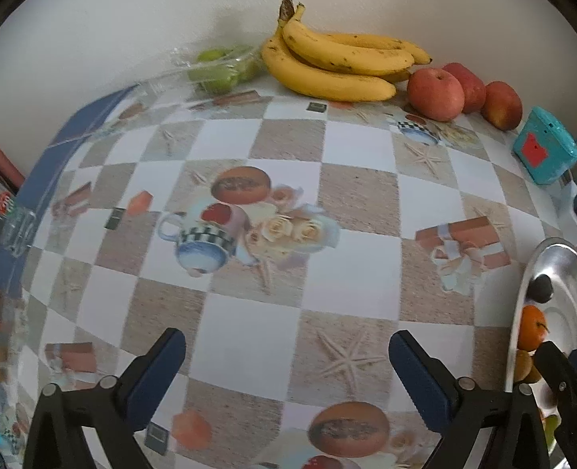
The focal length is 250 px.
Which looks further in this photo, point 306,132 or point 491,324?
point 306,132

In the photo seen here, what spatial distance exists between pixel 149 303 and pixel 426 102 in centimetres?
34.3

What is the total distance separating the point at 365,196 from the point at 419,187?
5.4cm

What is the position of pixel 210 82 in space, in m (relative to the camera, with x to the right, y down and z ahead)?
(-0.102, -0.205, 0.269)

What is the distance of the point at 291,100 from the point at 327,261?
202 mm

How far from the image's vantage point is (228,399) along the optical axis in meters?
0.128

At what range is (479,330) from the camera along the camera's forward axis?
0.133 m

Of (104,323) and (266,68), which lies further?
(266,68)

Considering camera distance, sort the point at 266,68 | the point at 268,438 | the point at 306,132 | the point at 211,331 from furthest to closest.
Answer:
the point at 266,68 → the point at 306,132 → the point at 211,331 → the point at 268,438

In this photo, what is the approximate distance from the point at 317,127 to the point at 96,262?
0.837 ft

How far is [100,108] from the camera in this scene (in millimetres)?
360

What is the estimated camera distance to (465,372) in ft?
0.395

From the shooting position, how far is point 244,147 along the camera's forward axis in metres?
0.225

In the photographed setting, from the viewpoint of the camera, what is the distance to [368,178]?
0.197 m

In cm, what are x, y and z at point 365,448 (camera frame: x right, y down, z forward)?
(5.0, 13.3, 10.5)

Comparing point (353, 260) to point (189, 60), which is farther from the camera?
point (189, 60)

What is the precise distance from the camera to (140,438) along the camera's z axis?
0.109 metres

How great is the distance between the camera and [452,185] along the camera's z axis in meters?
0.191

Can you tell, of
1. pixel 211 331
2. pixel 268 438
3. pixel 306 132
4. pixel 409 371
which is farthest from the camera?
pixel 306 132

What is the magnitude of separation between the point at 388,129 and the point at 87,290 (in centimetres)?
34.0

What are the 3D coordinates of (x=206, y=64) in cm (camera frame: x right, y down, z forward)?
(-10.0, -21.5, 24.0)

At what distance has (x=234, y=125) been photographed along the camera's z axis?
0.797 feet

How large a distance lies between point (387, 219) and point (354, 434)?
0.510 ft
